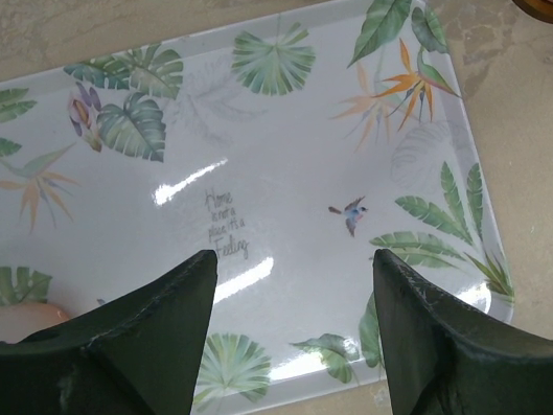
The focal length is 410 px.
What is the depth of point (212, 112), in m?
0.344
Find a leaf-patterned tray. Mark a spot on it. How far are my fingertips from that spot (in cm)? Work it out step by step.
Where the fingertips would meet: at (294, 259), depth ≈ 14.8 cm
Leaf-patterned tray: at (294, 142), depth ≈ 34.2 cm
Forward = object depth − fingertip depth = 34.2 − 14.8 = 19.4 cm
Right of the fingertips ≈ -1.1 cm
Down from the fingertips ≈ -6.5 cm
Total distance = √(forward² + right² + down²) = √(19.4² + (-1.1)² + (-6.5)²) = 20.5 cm
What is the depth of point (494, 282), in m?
0.332
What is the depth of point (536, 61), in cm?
35.1
